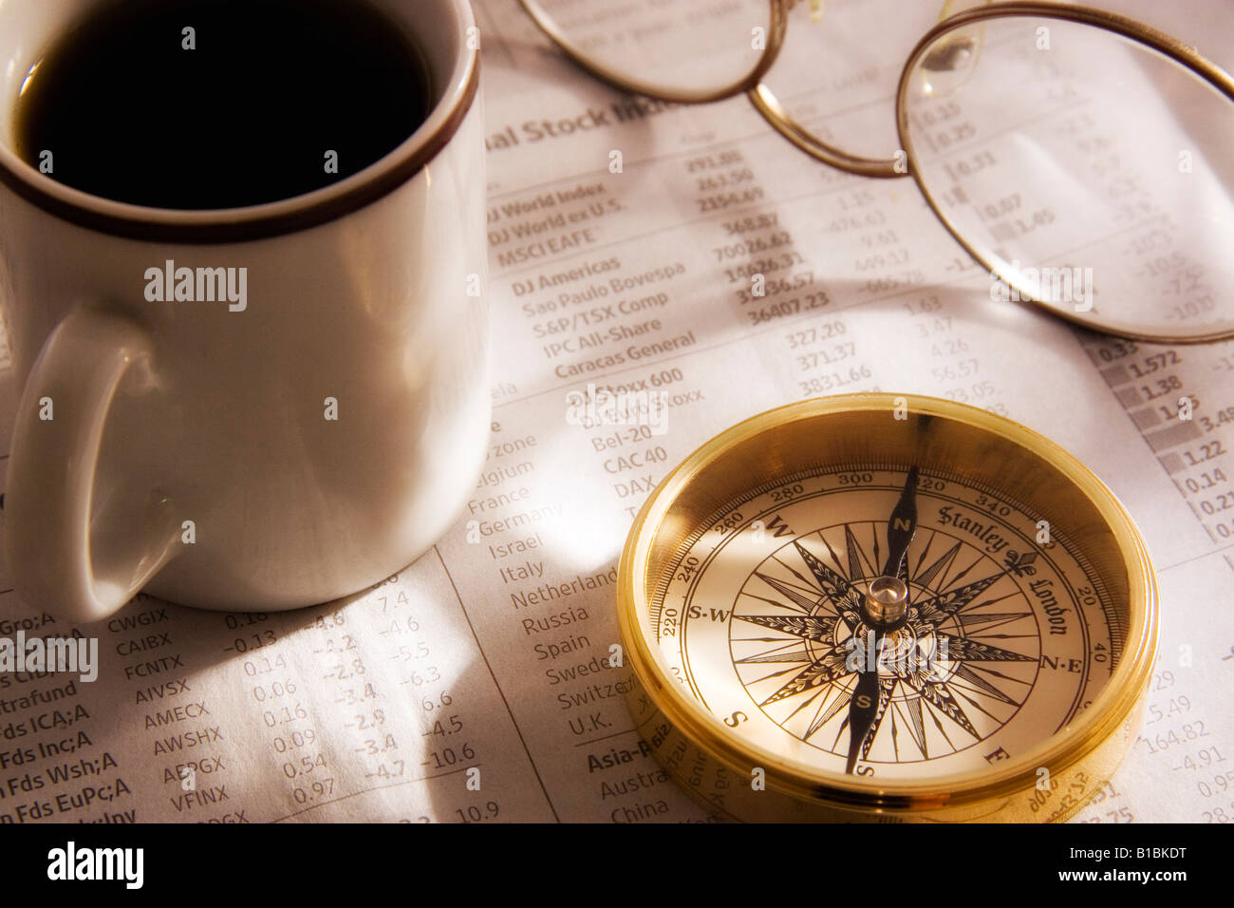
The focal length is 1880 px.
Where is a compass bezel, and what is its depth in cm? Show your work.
Position in the image: (902, 448)
Edges: (646, 501), (1150, 668)
Size in the image = √((1150 − 646)² + (668 − 501)²) = 531 px
True size ≈ 6.9 cm
Distance from the camera = focal length × true size ÷ size in the image = 1880 × 6.9 ÷ 531 = 24.4 cm
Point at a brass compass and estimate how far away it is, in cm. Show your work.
Position in the image: (885, 616)
Edges: (618, 602), (1155, 632)
Size in the image = √((1155 − 618)² + (632 − 602)²) = 538 px
True size ≈ 7.0 cm
Distance from the camera = focal length × true size ÷ size in the image = 1880 × 7.0 ÷ 538 = 24.5 cm
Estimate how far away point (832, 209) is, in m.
0.30
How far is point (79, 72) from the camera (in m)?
0.23
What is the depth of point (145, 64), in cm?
22.9
